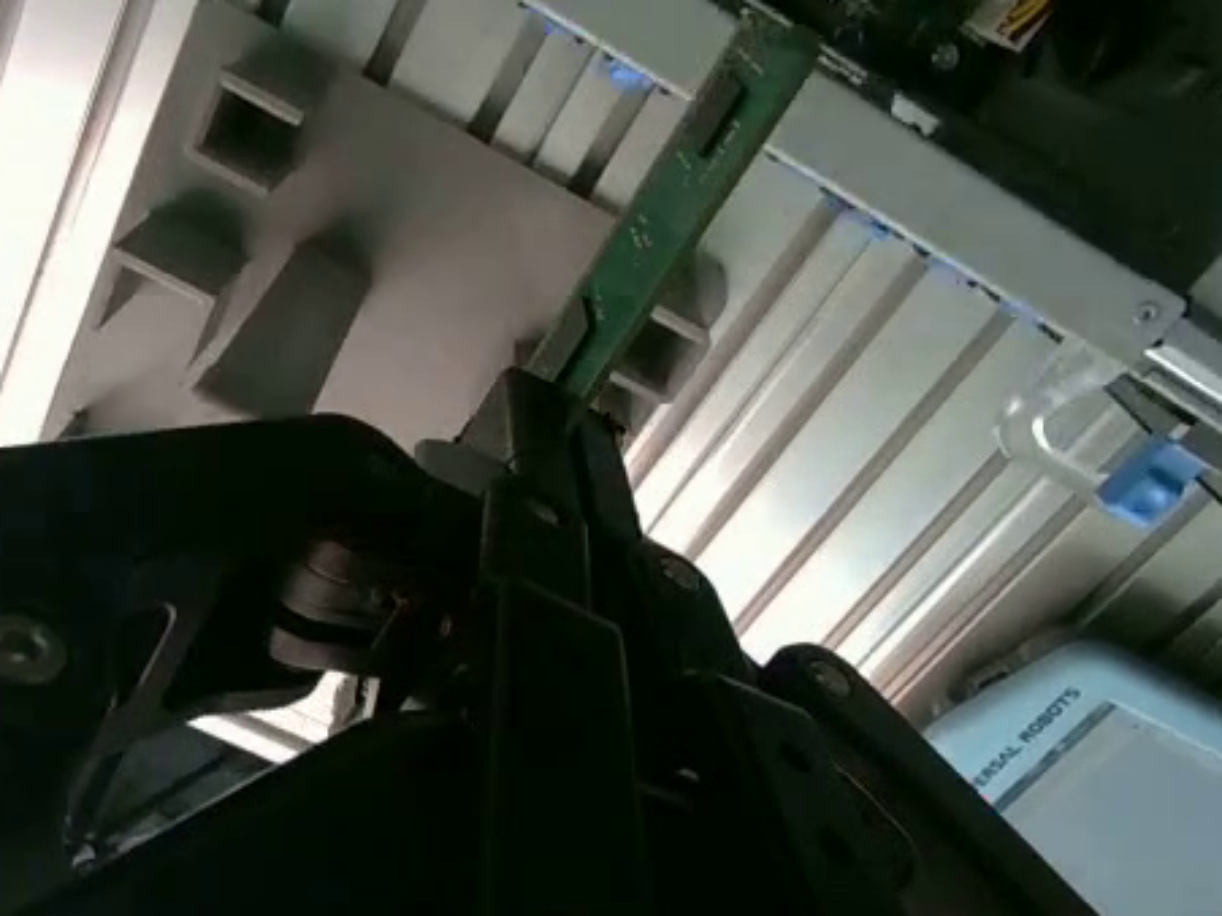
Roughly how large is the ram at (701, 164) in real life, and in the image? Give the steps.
Physical size ≈ 6.2 cm
Opposite edges: (561, 386), (790, 24)
Size in pixels = √((790 - 561)² + (386 - 24)²) = 428 px
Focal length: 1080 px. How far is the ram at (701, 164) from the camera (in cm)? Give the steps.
Distance = focal length × physical size / size in pixels = 1080 × 6.2 / 428 = 15.6 cm
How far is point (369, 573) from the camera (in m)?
0.112
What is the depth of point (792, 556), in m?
0.447
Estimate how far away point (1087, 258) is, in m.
0.210
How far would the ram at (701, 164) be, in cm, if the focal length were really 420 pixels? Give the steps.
Distance = focal length × physical size / size in pixels = 420 × 6.2 / 428 = 6.1 cm
